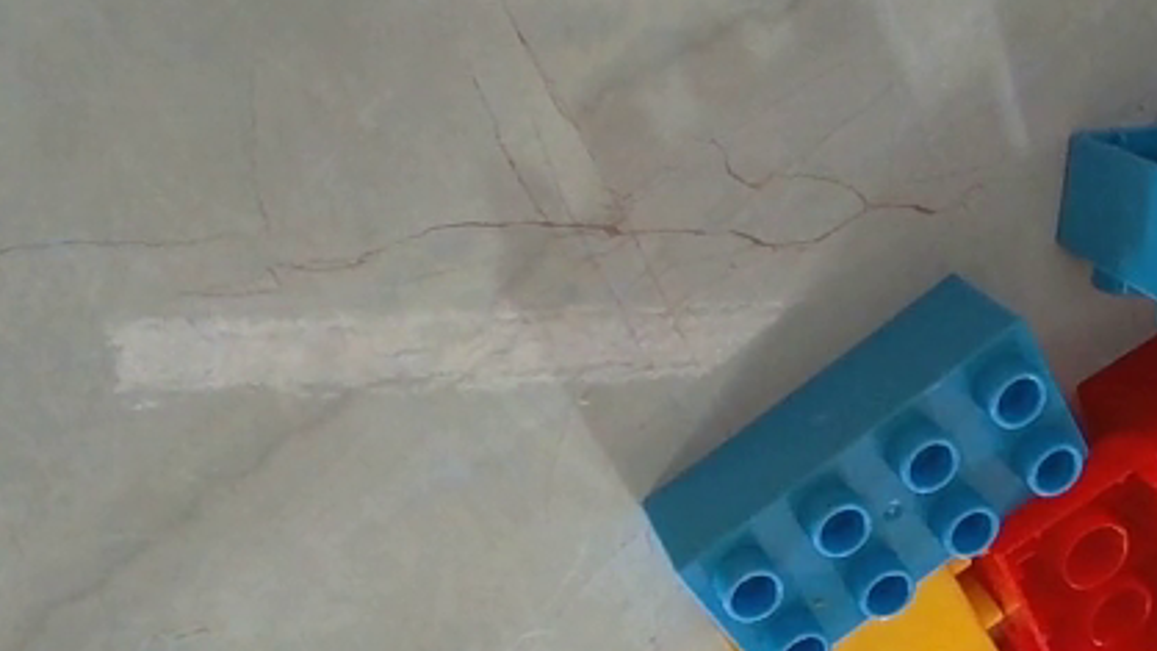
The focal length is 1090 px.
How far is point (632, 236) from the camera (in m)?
0.157
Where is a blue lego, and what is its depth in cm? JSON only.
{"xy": [887, 472], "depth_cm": 16.2}
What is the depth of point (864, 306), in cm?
17.3
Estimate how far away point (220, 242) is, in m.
0.141
